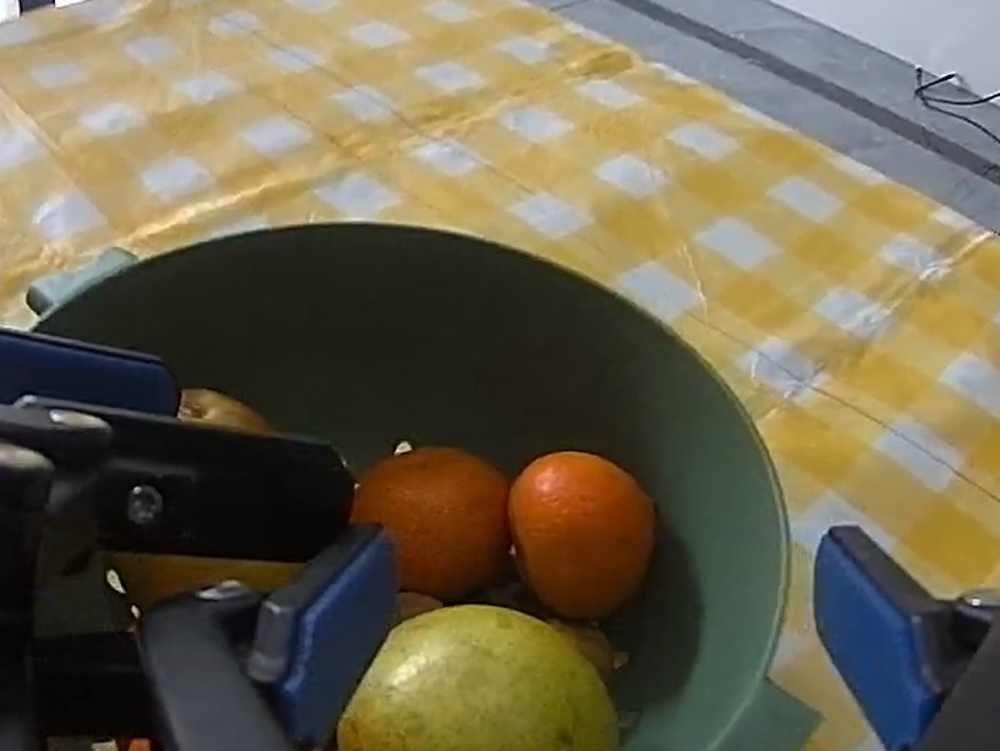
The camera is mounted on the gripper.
Prompt: gripper aperture needed for the orange at (580, 513) in millimeters?
Response: The estimated width of the orange at (580, 513) is 36 millimetres.

Prompt: Say which is nearer to the lens: the bowl at (368, 340) or the orange at (580, 513).
Response: Between the bowl at (368, 340) and the orange at (580, 513), the one more in the foreground is the orange.

Prompt: Could you tell me how far apart the bowl at (368, 340) and the orange at (580, 513) really are in millimeters?
Response: The distance of the bowl at (368, 340) from the orange at (580, 513) is about 88 millimetres.

